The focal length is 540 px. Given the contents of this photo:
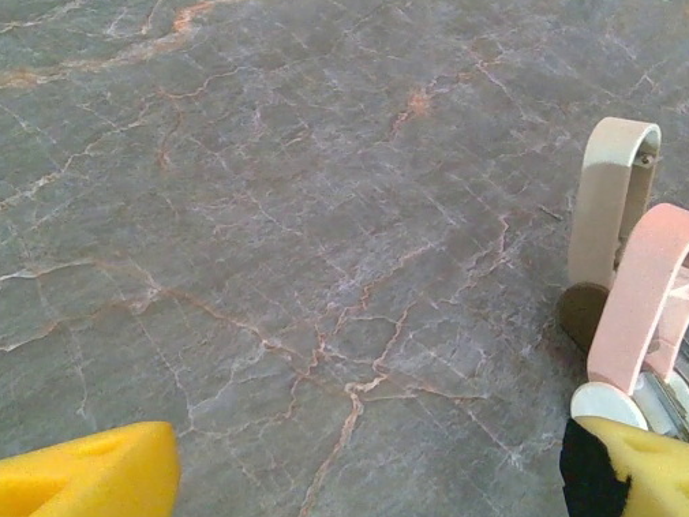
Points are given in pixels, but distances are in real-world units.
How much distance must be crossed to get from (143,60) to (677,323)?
21.6 centimetres

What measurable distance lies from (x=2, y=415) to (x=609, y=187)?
18.0 centimetres

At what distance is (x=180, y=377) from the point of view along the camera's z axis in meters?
0.148

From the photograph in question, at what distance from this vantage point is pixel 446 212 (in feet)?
0.711

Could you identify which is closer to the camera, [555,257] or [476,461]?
[476,461]

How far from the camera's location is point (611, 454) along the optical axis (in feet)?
0.243

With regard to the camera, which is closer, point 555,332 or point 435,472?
point 435,472

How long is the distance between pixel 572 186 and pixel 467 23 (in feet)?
0.432

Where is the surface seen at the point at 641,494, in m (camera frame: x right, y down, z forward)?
(0.037, 0.029, 0.065)

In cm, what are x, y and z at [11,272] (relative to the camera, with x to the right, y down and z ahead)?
(-9.3, 0.4, 15.2)

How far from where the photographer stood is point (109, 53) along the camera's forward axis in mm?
215

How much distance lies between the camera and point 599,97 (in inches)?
12.29

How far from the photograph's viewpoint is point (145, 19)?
0.768ft

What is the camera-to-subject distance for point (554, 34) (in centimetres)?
34.6

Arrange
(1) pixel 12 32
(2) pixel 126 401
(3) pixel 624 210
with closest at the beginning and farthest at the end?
1. (2) pixel 126 401
2. (3) pixel 624 210
3. (1) pixel 12 32

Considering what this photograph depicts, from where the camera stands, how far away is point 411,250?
19.9 centimetres

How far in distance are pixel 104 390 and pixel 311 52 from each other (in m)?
0.181

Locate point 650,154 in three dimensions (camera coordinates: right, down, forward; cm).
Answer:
(9.7, -3.3, 16.6)

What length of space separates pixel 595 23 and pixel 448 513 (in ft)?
1.203

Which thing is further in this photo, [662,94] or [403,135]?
[662,94]

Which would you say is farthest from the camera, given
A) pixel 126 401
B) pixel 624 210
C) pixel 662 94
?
pixel 662 94

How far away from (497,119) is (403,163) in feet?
0.236

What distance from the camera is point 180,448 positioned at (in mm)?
138
